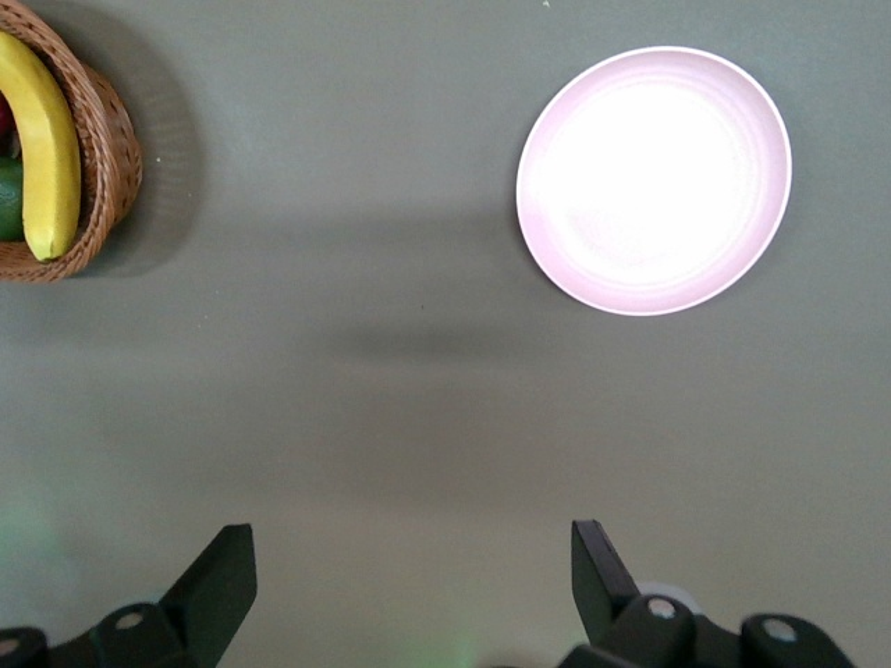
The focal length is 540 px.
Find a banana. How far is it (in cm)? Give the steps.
Position in the image: (48, 135)
Endpoints: (27, 46), (62, 253)
Apparent size = √((62 − 27)² + (253 − 46)²) = 210 px
True size ≈ 17.1 cm
Depth = focal length × true size / apparent size = 540 × 17.1 / 210 = 44.0 cm
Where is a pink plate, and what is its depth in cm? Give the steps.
Position in the image: (655, 180)
Endpoints: (563, 89), (745, 271)
Apparent size = √((745 − 563)² + (271 − 89)²) = 257 px
True size ≈ 19.7 cm
Depth = focal length × true size / apparent size = 540 × 19.7 / 257 = 41.4 cm
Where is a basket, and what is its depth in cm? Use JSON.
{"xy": [109, 146], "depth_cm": 43.9}
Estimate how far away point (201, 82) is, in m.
0.476
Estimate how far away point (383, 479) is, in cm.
56.7
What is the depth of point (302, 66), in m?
0.453
